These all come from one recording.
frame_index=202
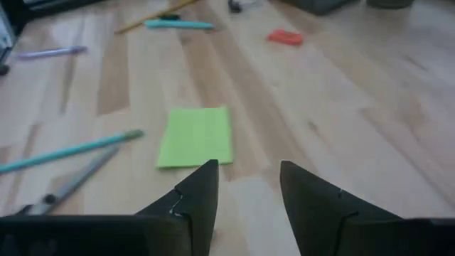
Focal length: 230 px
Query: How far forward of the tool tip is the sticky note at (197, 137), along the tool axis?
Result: 0.133 m.
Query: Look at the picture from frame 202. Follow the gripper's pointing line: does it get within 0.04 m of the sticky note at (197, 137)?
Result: No.
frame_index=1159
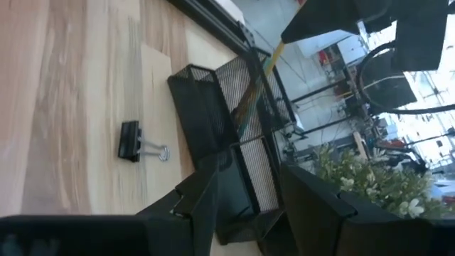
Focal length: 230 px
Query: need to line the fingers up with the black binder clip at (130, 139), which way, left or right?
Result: Left.
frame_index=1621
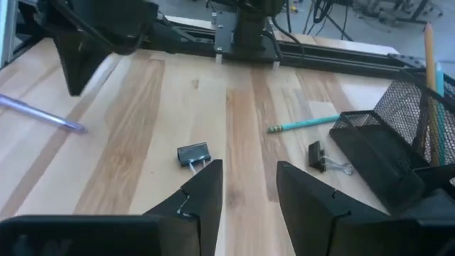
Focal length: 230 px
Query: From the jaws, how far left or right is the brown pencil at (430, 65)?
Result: Right 0.222 m.
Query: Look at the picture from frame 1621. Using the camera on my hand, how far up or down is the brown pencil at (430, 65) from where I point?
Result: Up 0.033 m.
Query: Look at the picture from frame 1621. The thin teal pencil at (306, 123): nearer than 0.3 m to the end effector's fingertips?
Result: Yes.
